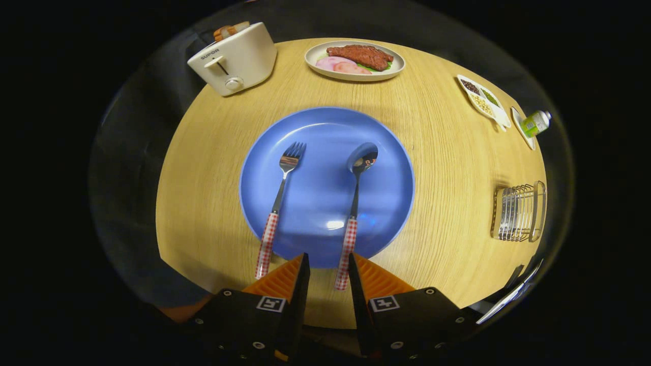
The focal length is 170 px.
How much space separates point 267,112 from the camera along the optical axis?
0.242 meters

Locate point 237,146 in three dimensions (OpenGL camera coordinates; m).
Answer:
(-0.151, 0.081, -0.235)

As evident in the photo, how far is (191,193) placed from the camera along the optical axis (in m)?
0.231

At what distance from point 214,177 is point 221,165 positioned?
0.026 metres

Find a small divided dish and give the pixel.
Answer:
[483, 98]

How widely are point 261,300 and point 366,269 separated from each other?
0.078 meters

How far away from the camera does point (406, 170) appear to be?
0.178 metres

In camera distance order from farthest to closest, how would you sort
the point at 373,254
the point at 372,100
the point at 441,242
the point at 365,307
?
1. the point at 372,100
2. the point at 441,242
3. the point at 373,254
4. the point at 365,307

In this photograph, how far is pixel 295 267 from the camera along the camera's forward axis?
0.117 meters

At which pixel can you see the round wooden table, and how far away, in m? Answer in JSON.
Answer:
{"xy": [447, 167], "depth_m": 0.198}

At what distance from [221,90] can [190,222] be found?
31.1 centimetres

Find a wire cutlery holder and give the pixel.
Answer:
(518, 212)

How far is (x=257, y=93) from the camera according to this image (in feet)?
0.836

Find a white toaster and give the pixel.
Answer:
(234, 58)

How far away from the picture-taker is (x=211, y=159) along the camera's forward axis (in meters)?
0.237

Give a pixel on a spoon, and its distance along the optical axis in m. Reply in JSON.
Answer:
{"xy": [355, 198], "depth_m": 0.191}

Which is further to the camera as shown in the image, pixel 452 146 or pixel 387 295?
pixel 452 146

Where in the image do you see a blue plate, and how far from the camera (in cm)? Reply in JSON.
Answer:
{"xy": [325, 127], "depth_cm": 21.2}

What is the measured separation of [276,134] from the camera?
0.214 meters

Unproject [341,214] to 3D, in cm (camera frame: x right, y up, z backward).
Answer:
(1.4, -3.3, -19.5)

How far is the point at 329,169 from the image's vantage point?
0.207 m

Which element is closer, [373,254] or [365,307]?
[365,307]

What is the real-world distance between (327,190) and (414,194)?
10.2cm
